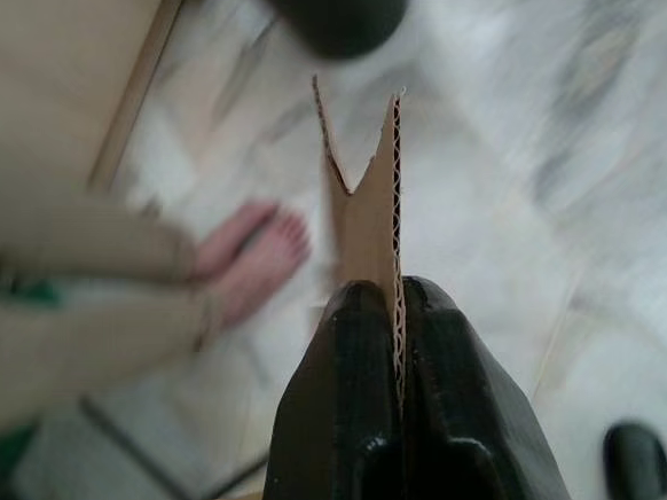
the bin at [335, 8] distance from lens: 0.784 m
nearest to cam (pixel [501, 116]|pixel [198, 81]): Pixel [501, 116]
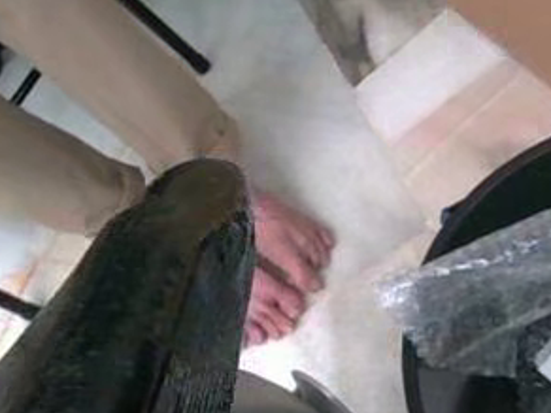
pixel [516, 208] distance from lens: 0.461 m
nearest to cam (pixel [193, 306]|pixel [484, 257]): Pixel [193, 306]
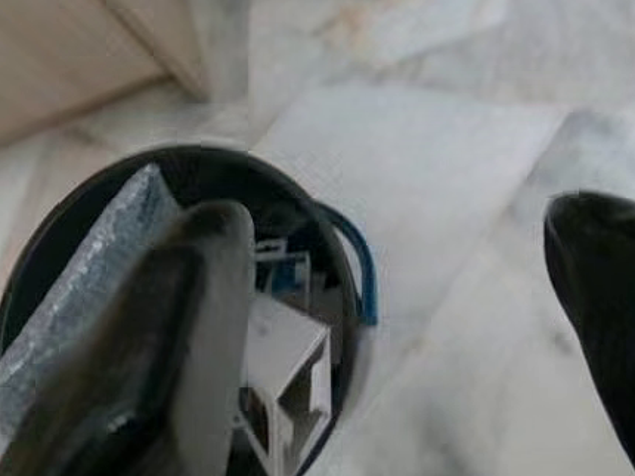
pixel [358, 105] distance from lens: 0.761 m
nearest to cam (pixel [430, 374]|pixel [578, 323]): Pixel [578, 323]
